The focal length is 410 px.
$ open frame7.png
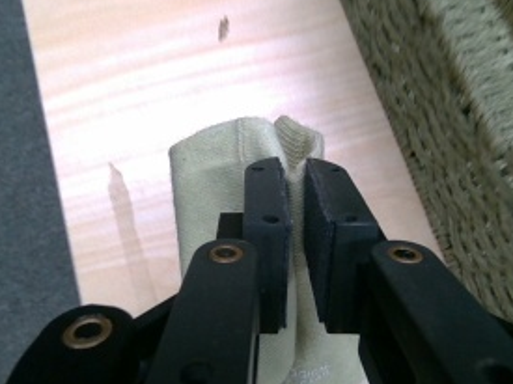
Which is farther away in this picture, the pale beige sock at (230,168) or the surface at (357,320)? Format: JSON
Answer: {"value": "pale beige sock at (230,168)"}
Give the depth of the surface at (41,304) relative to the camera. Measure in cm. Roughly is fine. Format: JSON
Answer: {"value_cm": 81}
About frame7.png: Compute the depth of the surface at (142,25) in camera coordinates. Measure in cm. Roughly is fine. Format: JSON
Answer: {"value_cm": 24}
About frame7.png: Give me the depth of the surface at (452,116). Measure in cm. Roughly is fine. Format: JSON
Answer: {"value_cm": 17}
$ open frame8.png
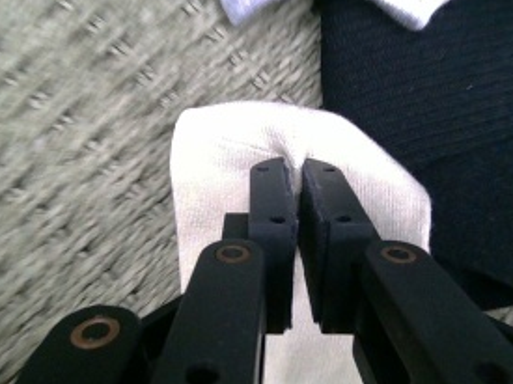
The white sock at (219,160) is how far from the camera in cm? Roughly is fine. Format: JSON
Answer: {"value_cm": 11}
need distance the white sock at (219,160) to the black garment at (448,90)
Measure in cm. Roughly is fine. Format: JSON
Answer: {"value_cm": 7}
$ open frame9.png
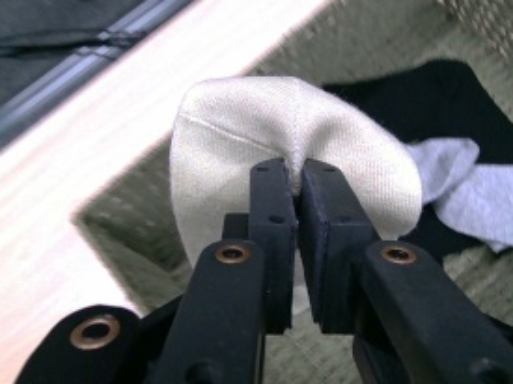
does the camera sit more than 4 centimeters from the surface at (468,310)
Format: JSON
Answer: {"value": true}
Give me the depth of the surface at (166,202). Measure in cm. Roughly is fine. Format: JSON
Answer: {"value_cm": 34}
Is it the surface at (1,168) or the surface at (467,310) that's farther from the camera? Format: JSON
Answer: {"value": "surface at (1,168)"}
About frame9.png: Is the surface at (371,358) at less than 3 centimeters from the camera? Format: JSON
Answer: {"value": false}
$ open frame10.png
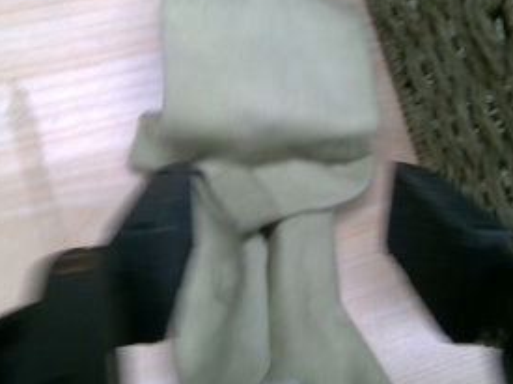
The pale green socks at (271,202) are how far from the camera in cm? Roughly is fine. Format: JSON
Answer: {"value_cm": 16}
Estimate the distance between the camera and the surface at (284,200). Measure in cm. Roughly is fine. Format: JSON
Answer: {"value_cm": 16}
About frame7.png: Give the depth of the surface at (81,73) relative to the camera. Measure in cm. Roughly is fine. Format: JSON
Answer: {"value_cm": 23}
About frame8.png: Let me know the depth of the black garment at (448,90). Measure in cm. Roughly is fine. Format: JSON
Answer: {"value_cm": 12}
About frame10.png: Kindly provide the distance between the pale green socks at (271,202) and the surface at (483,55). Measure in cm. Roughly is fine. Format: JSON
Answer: {"value_cm": 9}
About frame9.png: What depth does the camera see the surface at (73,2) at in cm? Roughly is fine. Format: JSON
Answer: {"value_cm": 130}
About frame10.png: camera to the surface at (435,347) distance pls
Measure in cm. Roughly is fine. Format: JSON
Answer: {"value_cm": 16}
